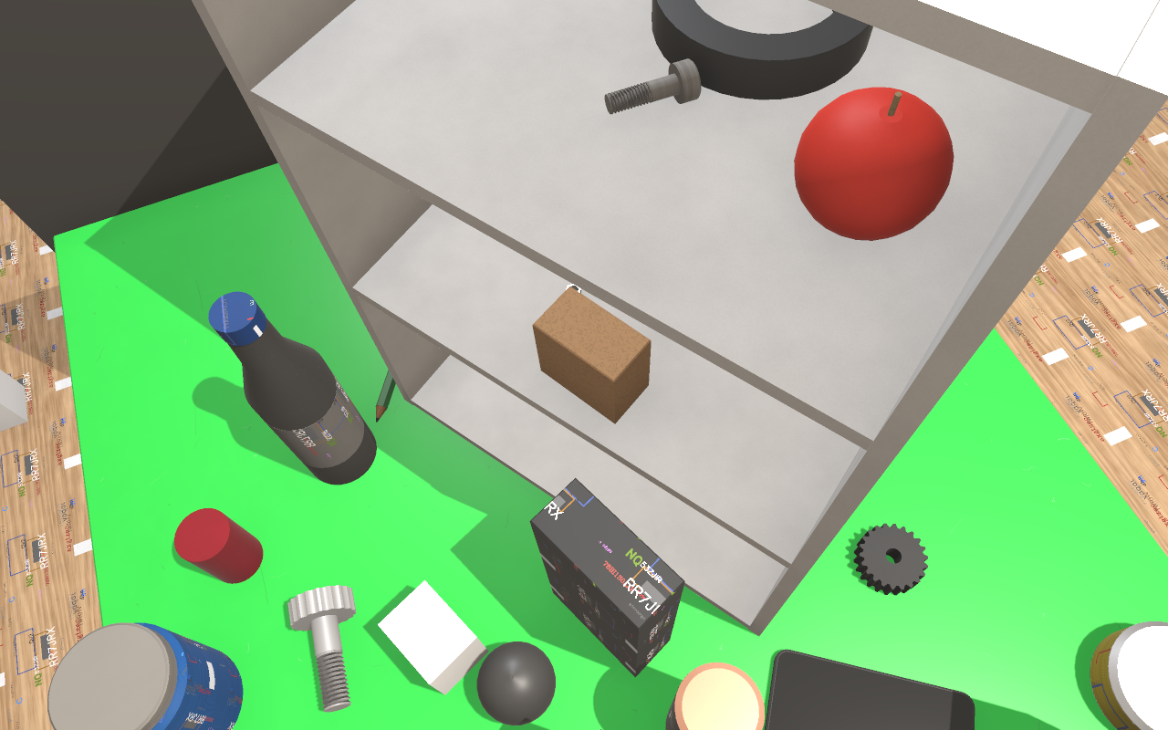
depth from camera for the bottle near (x=295, y=393)
=> approx. 22.9 in
Quick one: the spot at (x=635, y=486) or the block near (x=432, y=638), which is farther out from the camera?
=> the spot at (x=635, y=486)
camera-to-spot at (x=834, y=599) minus camera-to-jar near (x=143, y=683)?
=> approx. 4.7 in
Which has more distance from the camera: the box near (x=592, y=354) or the spot at (x=420, y=547)?
=> the spot at (x=420, y=547)
Less than 20 in from the camera: is that where the spot at (x=967, y=349) is?
=> yep
Find the distance between the spot at (x=211, y=678) and the camera.
=> approx. 23.0 in
What's the depth of the spot at (x=531, y=423) in this frame?
=> approx. 28.4 in
